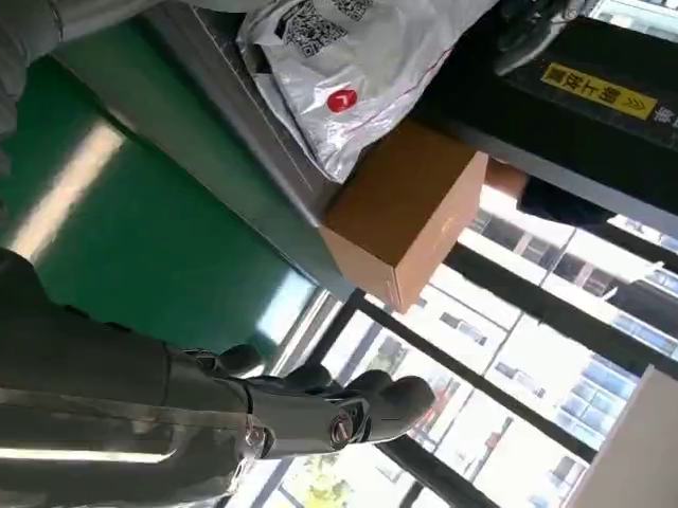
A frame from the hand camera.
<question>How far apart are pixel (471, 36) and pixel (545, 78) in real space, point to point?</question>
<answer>Between pixel (471, 36) and pixel (545, 78), the distance is 0.083 metres.</answer>
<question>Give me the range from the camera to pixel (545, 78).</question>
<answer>The distance from the camera to pixel (545, 78) comes out to 0.427 metres.</answer>
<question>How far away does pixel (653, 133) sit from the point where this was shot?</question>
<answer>Pixel (653, 133) appears at a camera distance of 0.391 metres.</answer>
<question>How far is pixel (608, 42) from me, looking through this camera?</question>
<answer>From where the picture was taken, pixel (608, 42) is about 0.420 metres away.</answer>
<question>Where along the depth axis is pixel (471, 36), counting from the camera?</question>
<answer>The range from the camera to pixel (471, 36) is 0.454 metres.</answer>
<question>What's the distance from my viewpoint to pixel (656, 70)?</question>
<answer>Relative to the camera, pixel (656, 70) sits at a depth of 0.403 metres.</answer>
